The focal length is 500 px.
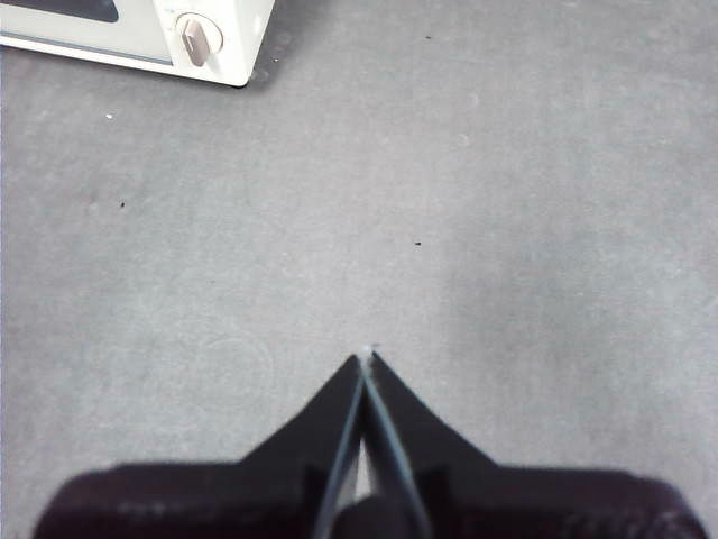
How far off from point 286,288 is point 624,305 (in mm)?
284

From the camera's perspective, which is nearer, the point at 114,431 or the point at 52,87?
the point at 114,431

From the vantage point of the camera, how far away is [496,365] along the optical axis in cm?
39.7

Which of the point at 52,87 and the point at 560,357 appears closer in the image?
the point at 560,357

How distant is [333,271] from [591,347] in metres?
0.219

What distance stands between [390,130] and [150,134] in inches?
8.52

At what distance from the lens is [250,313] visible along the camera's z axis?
39.2cm

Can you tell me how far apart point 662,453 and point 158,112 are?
19.82 inches

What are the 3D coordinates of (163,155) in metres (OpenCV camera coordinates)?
(-0.178, -0.098, 0.442)

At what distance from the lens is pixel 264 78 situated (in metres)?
0.491

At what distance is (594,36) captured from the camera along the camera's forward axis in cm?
56.3

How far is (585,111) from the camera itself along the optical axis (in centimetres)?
51.5

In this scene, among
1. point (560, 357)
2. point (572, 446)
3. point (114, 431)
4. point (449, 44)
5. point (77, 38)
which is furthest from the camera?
point (449, 44)

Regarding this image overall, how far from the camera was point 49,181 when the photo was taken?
420 millimetres

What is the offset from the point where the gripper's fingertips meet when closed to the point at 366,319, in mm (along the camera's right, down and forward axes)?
(-1, 15, 267)

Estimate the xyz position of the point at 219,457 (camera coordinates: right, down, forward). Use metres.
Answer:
(-0.102, 0.130, 0.348)

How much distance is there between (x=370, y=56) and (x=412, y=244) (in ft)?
0.706

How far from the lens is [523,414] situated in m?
0.384

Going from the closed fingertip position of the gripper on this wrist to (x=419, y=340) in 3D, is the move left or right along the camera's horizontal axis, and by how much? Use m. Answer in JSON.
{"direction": "right", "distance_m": 0.040}

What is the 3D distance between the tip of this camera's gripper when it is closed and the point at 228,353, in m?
0.268

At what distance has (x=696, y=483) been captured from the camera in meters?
0.377

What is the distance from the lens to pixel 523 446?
374 mm

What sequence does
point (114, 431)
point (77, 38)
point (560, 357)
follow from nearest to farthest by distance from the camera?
point (114, 431) < point (560, 357) < point (77, 38)

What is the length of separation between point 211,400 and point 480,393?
0.199 meters

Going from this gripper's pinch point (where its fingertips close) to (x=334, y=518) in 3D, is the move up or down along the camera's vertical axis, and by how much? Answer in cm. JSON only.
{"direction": "down", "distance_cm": 1.8}

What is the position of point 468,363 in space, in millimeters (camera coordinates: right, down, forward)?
(78, 75, 395)

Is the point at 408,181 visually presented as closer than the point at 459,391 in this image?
No
